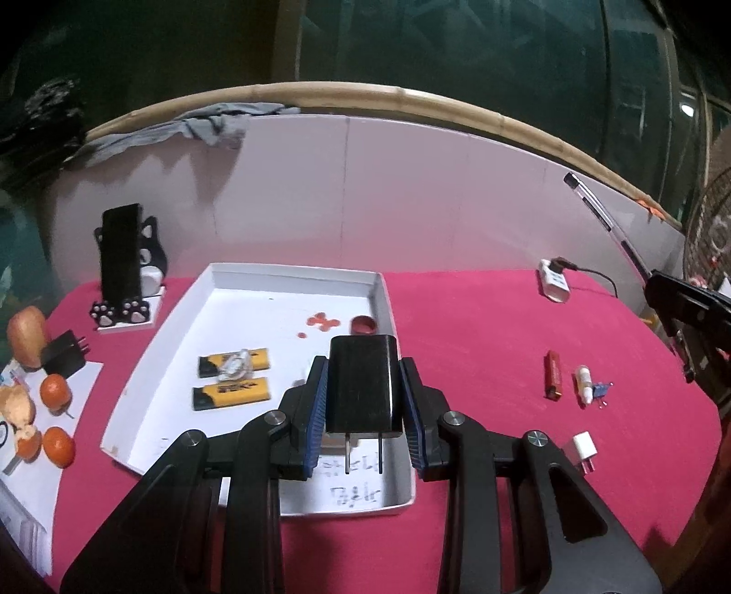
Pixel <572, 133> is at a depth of 21.8 in.
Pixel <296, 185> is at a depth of 14.4 in.
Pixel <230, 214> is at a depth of 14.4 in.
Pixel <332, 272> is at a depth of 15.1 in.
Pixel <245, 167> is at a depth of 13.2 in.
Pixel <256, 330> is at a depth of 12.7 in.
